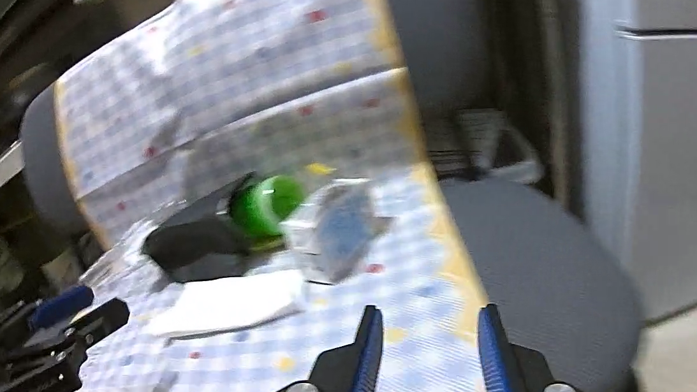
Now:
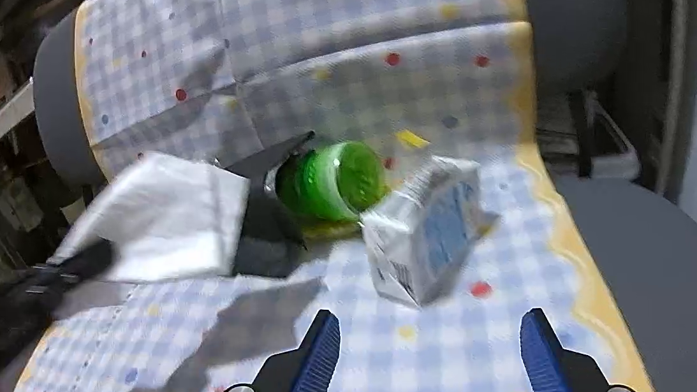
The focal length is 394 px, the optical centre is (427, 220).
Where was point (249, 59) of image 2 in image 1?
[200, 121]
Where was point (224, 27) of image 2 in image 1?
[180, 97]
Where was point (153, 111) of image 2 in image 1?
[129, 167]
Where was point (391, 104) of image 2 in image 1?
[308, 144]
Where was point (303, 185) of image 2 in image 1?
[247, 211]
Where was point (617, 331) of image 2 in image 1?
[470, 281]
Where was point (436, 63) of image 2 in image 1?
[338, 109]
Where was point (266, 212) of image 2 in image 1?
[222, 235]
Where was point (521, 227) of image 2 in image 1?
[410, 223]
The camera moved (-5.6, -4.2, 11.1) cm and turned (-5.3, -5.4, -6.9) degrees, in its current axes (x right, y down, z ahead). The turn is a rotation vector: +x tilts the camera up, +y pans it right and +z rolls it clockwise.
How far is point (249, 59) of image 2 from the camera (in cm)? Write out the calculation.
In image 1: (200, 121)
Lens distortion: too large to triangulate
Depth by eye ≈ 34.6 cm
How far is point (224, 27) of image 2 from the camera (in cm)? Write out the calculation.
In image 1: (180, 97)
Lens distortion: too large to triangulate
Depth by eye ≈ 33.2 cm
